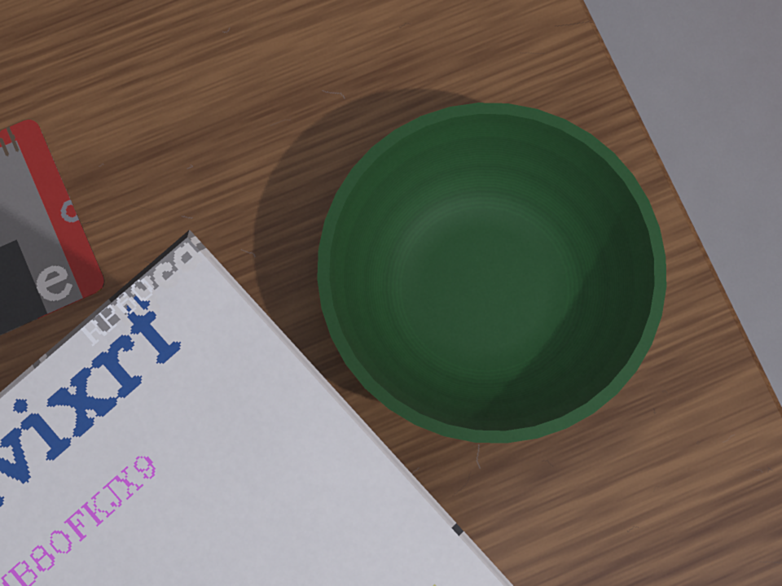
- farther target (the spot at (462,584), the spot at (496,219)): The spot at (496,219).
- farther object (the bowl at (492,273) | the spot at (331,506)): The bowl at (492,273).
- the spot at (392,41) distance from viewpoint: 336 millimetres.
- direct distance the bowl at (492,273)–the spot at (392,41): 74 millimetres.
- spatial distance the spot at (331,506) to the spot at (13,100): 239 millimetres.
